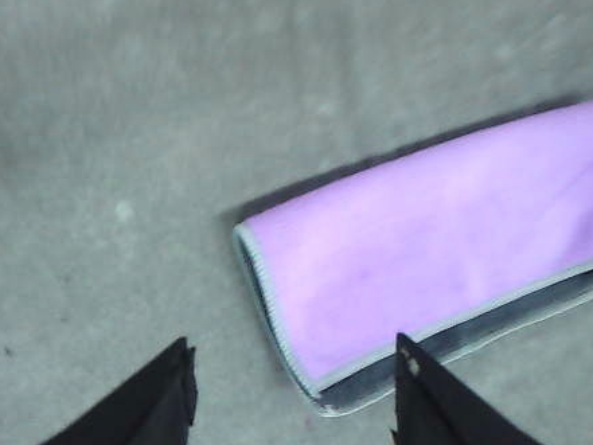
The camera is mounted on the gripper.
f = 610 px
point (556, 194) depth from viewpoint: 38.8 cm.
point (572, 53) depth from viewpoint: 41.0 cm.
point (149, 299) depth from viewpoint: 32.0 cm.
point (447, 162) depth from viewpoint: 35.5 cm.
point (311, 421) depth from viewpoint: 34.3 cm.
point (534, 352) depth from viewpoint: 38.9 cm.
